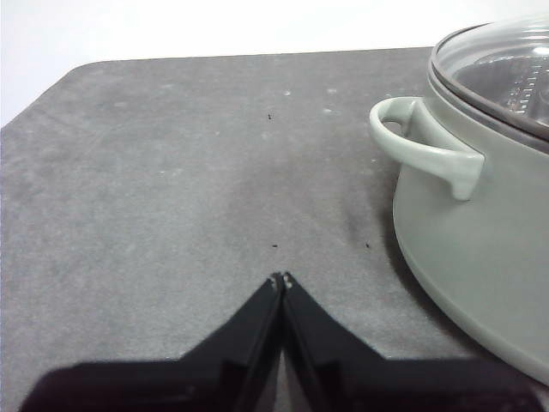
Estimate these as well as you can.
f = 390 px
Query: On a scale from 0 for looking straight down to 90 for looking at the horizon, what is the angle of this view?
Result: 53°
